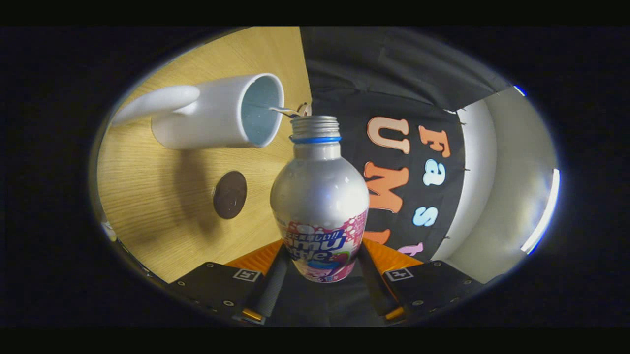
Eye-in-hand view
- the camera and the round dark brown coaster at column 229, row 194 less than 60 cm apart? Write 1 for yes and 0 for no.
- 1
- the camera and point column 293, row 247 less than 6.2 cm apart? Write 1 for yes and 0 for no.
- 0
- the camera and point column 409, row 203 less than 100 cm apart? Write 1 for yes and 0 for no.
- 1
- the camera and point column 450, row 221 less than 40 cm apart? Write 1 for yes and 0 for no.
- 0
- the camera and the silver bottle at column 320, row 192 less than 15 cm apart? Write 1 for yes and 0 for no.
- 1
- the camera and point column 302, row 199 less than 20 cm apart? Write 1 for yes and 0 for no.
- 1
